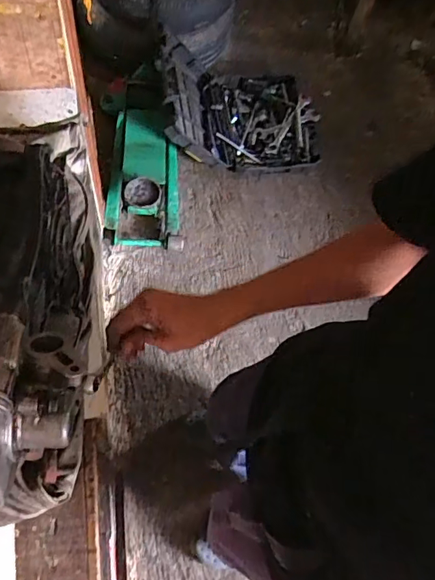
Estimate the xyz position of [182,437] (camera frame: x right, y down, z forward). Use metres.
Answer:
(-0.101, 0.408, 1.339)

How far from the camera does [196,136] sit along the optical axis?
1.596 meters

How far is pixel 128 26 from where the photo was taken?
166.2 cm

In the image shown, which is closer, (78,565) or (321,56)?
(78,565)

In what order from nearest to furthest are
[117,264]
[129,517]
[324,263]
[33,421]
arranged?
[33,421] < [324,263] < [129,517] < [117,264]

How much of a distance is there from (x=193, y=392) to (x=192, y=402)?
0.091 ft

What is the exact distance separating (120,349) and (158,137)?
1192mm

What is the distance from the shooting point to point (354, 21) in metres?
1.859

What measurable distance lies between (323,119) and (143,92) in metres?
0.641

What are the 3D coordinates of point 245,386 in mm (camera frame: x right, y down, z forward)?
(45, 160, 814)

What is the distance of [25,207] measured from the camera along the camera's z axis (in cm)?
52.3

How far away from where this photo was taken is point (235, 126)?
1.738 m

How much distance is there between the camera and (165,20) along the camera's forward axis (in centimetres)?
153.8

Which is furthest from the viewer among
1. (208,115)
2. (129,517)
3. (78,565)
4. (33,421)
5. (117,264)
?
(208,115)

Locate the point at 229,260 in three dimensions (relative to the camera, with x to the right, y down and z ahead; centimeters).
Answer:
(3.5, -9.7, 158.9)

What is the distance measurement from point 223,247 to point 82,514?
107.1 centimetres

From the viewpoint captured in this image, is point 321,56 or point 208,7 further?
point 321,56

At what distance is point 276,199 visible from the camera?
1674mm

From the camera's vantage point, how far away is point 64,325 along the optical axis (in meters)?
0.700

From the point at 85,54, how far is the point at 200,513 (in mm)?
1557

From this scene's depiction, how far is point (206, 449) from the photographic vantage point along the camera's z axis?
1.342 m

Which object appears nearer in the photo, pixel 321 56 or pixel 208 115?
pixel 208 115

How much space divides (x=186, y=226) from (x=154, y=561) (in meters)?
0.965
